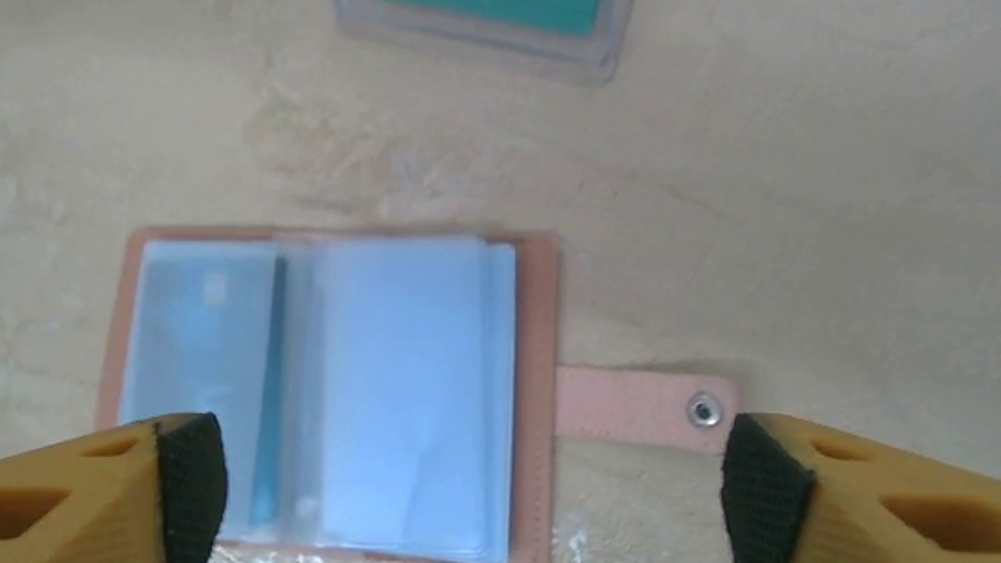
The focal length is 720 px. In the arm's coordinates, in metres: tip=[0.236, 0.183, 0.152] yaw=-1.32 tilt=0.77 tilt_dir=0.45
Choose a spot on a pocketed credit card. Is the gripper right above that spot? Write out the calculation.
Pocketed credit card: at (212, 368)
Where the gripper would land: (557, 417)
Error right in the image ≈ -0.116 m
Error up in the image ≈ 0.014 m
Image right, in the arm's axes = (cos(yaw), sin(yaw)) = (cos(-1.32), sin(-1.32)) = (0.248, -0.969)
Image up, in the arm's axes = (-sin(yaw), cos(yaw)) = (0.969, 0.248)
Move = error right × image right + error up × image up = -0.116 × (0.248, -0.969) + 0.014 × (0.969, 0.248) = (-0.015, 0.116) m
Goal = tip + move = (0.236, 0.183) + (-0.015, 0.116) = (0.221, 0.299) m
Distance to move = √((-0.015)² + 0.116²) = 0.117 m
Lined up (within 0.02 m)? 0.117 ≥ 0.02, so no
